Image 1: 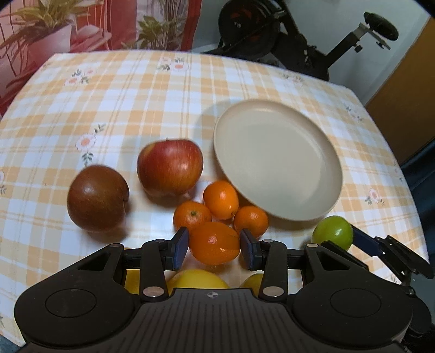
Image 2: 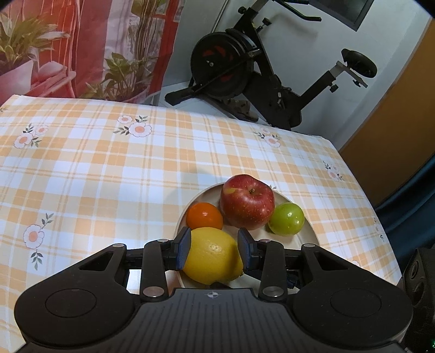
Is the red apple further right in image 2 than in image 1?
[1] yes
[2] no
[1]
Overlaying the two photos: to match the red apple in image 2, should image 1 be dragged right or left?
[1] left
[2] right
[2]
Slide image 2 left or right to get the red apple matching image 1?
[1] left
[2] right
[1]
